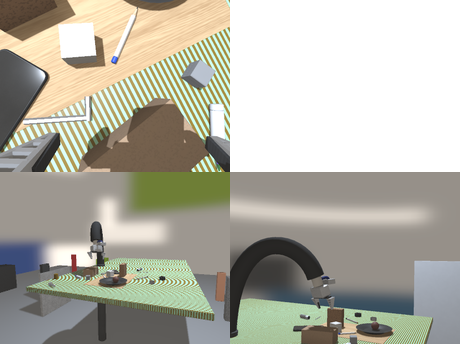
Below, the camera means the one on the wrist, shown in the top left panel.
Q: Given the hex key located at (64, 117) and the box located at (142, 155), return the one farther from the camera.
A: hex key
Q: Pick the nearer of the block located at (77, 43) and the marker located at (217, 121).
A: block
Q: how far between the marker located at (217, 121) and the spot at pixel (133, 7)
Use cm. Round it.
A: 21
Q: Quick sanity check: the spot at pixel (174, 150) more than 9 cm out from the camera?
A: Yep
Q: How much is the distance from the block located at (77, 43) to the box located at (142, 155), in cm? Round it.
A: 15
